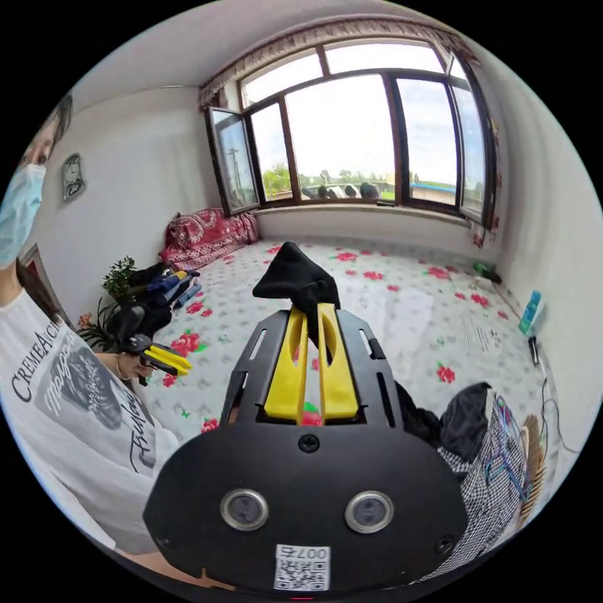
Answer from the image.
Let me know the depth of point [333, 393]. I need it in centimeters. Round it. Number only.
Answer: 6
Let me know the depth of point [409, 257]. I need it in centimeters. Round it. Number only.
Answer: 122
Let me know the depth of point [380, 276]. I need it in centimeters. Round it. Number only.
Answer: 103
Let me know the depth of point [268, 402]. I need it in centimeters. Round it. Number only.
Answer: 6
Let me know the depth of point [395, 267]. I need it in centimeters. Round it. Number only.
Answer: 110
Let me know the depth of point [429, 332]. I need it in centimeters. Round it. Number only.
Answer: 63
